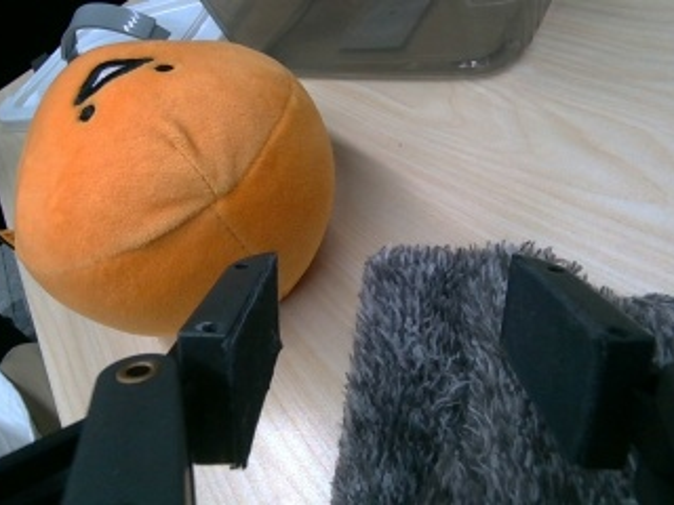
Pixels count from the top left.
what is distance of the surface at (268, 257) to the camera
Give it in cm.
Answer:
The depth is 10.0 centimeters.
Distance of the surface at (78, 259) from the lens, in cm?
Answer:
It's 13.5 centimeters away.
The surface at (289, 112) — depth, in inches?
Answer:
About 6.0 inches.
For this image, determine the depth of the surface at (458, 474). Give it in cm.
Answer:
The depth is 10.4 centimeters.
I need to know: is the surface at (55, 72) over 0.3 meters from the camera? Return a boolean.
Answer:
True
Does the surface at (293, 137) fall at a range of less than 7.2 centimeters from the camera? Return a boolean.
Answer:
False
